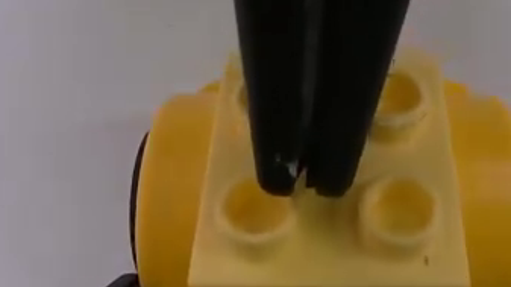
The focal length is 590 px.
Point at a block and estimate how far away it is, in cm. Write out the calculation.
Location: (369, 264)
Opposite edges: (201, 202), (458, 194)
Apparent span = sqrt((458 - 201)^2 + (202 - 194)^2) = 257 px
Physical span: about 3.1 cm
Depth = focal length * physical span / apparent span = 590 * 3.1 / 257 = 7.1 cm
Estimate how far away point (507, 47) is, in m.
0.14
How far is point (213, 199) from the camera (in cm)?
7.0
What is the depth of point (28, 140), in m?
0.12
